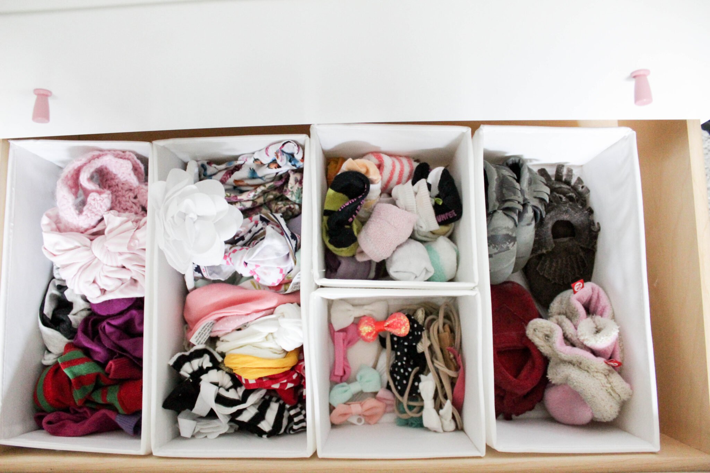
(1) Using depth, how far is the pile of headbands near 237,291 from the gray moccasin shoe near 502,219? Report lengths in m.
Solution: 0.248m
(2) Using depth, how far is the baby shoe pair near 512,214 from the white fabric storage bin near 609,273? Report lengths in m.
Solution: 0.105m
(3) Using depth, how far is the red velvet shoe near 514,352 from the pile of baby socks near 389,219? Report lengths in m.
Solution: 0.170m
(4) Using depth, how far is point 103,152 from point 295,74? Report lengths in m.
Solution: 0.207m
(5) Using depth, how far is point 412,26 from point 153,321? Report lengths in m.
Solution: 0.315m
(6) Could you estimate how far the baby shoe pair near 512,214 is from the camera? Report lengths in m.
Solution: 0.449m
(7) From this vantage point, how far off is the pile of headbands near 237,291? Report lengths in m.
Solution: 0.454m
